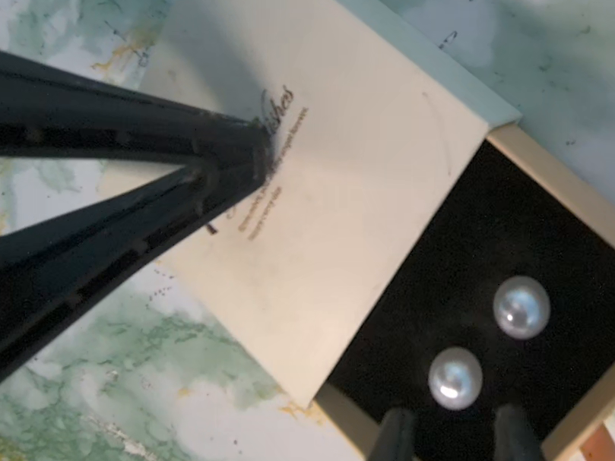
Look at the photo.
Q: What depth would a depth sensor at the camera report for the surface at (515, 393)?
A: 12.7 centimeters
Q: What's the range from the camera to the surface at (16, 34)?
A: 24.7 centimeters
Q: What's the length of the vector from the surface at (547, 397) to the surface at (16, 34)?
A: 24.9 centimeters
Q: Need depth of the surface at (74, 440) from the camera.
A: 28.5 centimeters
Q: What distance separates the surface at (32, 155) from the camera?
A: 11.1 centimeters
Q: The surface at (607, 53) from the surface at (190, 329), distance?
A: 18.3 centimeters
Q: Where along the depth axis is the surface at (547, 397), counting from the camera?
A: 12.2 centimeters
